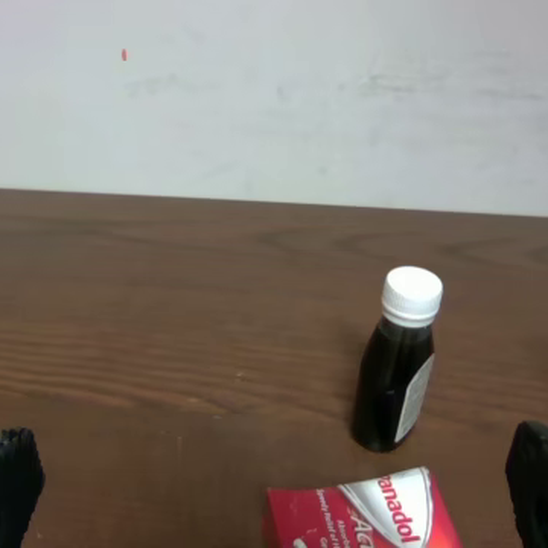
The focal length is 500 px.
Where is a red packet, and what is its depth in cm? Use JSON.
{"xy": [382, 512], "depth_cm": 22.9}
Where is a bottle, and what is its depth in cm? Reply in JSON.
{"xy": [399, 355], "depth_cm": 26.8}
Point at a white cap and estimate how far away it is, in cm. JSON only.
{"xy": [413, 286], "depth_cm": 25.6}
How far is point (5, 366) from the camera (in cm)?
36.1
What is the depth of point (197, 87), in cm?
54.2
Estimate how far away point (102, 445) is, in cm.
30.2
